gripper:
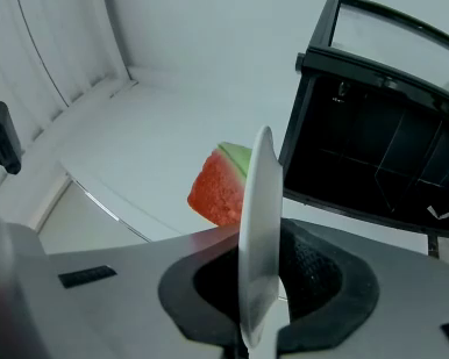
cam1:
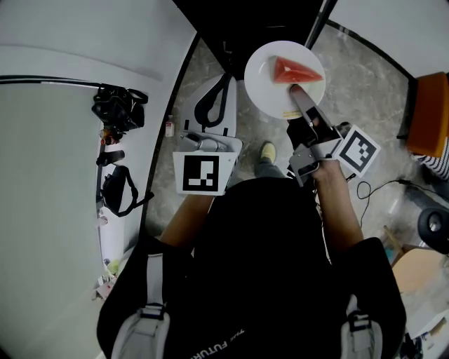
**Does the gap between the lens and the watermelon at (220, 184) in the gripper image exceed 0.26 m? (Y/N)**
N

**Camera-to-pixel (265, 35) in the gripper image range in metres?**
0.710 m

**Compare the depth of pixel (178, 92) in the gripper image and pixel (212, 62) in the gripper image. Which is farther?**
Pixel (178, 92) in the gripper image

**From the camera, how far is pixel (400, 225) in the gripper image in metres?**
0.370 m

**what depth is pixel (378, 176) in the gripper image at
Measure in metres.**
0.521 m

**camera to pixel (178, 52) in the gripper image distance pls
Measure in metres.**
1.037 m

